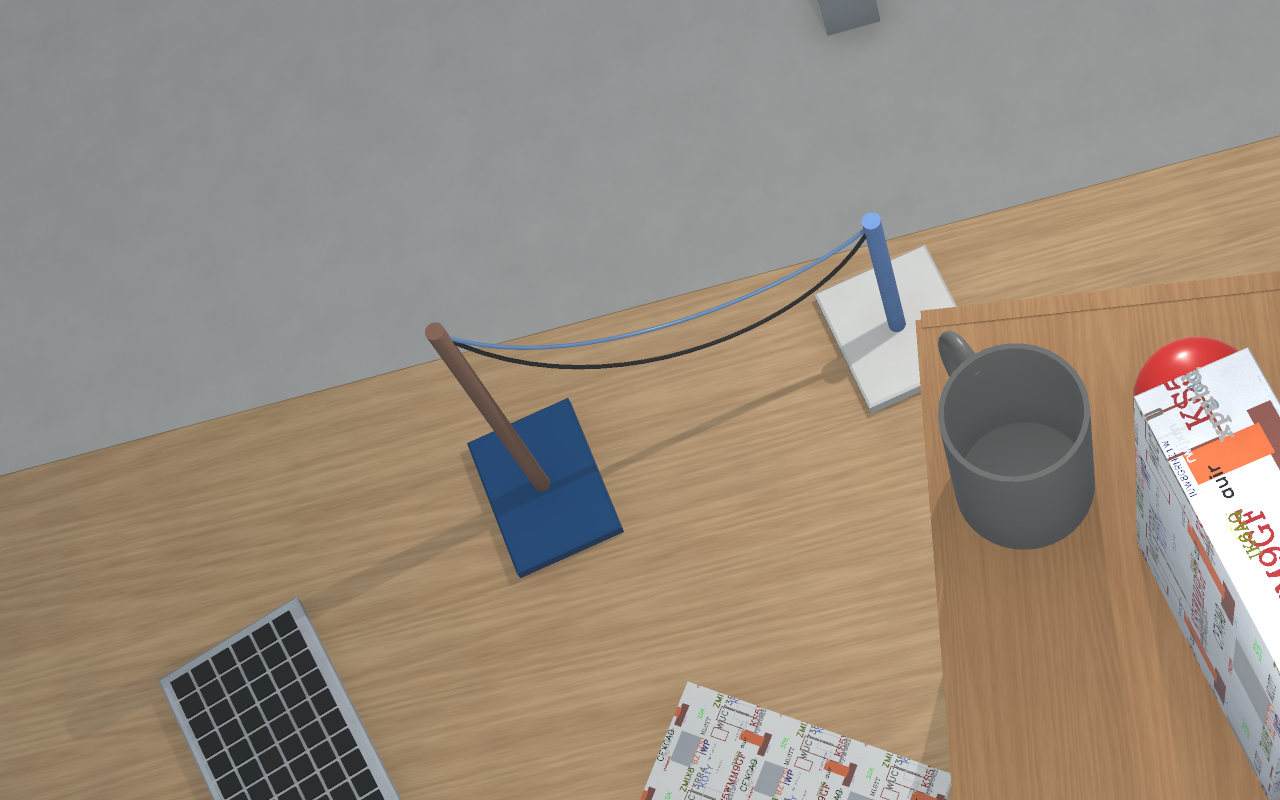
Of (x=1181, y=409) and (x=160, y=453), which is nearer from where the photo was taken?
(x=1181, y=409)

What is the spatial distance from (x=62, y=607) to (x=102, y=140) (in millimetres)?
1084

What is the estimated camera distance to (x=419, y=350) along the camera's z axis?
8.362 feet

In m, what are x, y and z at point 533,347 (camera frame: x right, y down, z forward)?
(-0.076, -0.037, 1.562)

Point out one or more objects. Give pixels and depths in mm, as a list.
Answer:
- mug [1016,435]: 1239 mm

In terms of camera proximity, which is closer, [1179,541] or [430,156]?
[1179,541]

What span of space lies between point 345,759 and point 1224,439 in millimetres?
897

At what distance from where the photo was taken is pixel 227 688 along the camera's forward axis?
68.68 inches

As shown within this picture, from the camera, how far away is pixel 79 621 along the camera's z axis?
1.815 meters

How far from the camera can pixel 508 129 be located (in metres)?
2.642

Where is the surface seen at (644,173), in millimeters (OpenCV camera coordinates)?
(5, -267, 2578)

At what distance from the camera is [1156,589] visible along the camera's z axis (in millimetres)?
1192

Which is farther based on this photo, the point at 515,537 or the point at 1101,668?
the point at 515,537

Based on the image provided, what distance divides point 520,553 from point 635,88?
3.349 ft

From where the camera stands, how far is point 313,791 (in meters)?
1.695

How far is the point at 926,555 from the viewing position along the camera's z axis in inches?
66.24

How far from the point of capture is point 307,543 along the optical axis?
179.9 cm

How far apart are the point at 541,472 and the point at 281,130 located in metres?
1.117
